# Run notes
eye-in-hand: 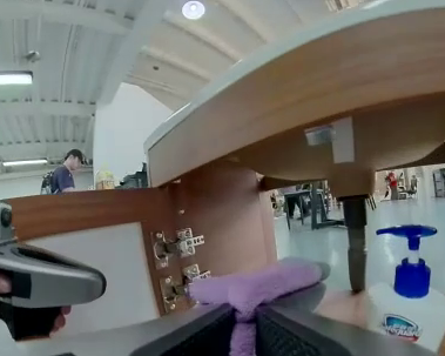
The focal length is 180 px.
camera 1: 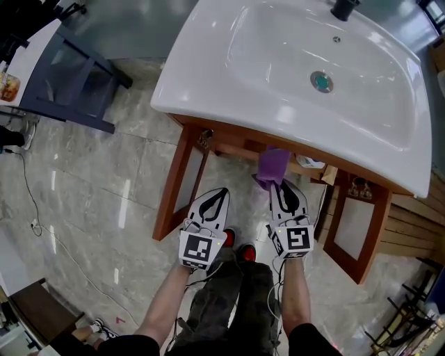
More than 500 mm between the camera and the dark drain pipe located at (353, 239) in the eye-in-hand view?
No.

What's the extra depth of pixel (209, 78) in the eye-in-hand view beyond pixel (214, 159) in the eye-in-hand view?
Approx. 7336 mm.

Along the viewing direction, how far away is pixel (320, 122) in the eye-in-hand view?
Approx. 121 mm.

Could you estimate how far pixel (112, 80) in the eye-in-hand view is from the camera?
Approx. 2314 mm.

